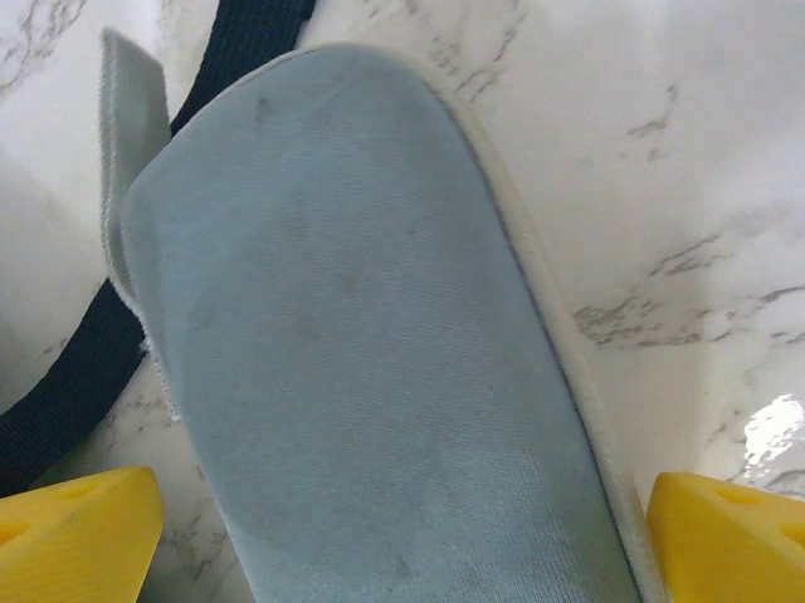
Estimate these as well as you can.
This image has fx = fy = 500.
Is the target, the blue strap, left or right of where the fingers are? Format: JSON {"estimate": "left"}
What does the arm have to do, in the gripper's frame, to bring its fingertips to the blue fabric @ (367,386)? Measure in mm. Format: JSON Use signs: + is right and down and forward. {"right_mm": -7, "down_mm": -21, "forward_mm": 5}
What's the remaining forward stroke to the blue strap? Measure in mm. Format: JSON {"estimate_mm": 58}
